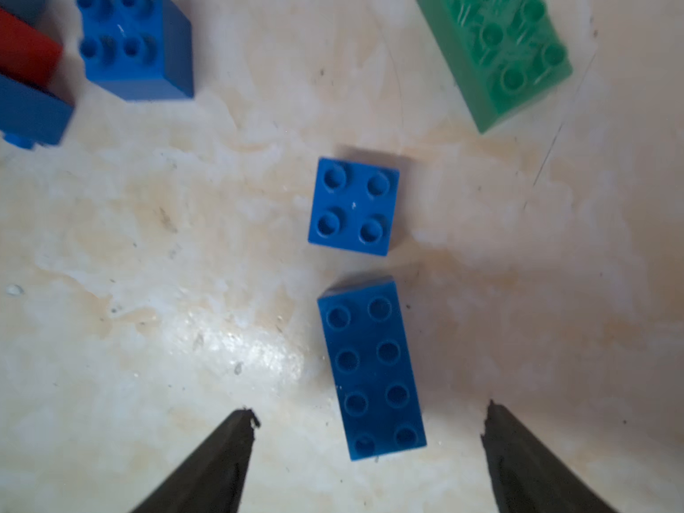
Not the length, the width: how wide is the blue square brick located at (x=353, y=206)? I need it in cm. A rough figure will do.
About 3 centimeters, judging by the image.
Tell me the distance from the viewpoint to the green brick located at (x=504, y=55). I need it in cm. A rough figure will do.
11 centimeters from the camera.
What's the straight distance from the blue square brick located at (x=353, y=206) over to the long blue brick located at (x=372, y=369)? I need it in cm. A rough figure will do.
Close to 6 centimeters.
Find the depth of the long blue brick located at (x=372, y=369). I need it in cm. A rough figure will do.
It's about 12 centimeters away.
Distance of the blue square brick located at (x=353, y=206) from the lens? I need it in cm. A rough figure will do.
Roughly 12 centimeters from the viewpoint.
